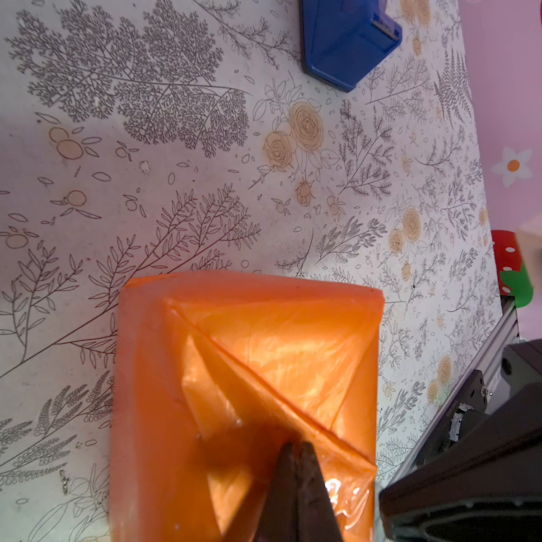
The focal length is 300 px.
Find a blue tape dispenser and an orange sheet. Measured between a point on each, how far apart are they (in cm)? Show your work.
Blue tape dispenser: pixel (351, 35), depth ≈ 23.1 cm
Orange sheet: pixel (245, 366), depth ≈ 8.6 cm
Difference in the image plane ≈ 20.7 cm
Depth difference = 23.1 - 8.6 = 14.5 cm
Straight-line distance = sqrt(difference in the image plane^2 + depth difference^2) = sqrt(20.7^2 + 14.5^2) = 25.3 cm
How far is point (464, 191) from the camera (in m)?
0.475
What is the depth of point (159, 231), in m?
0.193
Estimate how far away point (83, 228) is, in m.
0.168
